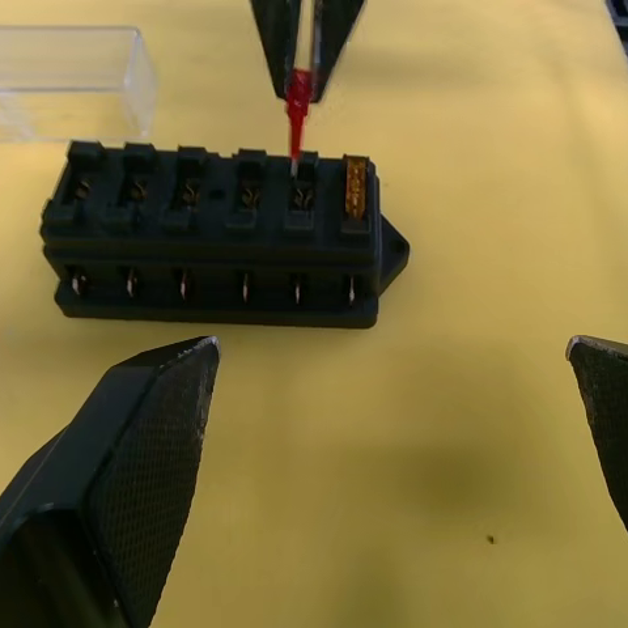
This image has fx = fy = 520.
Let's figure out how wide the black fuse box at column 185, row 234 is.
1.9 in
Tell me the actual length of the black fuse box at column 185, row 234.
4.0 in
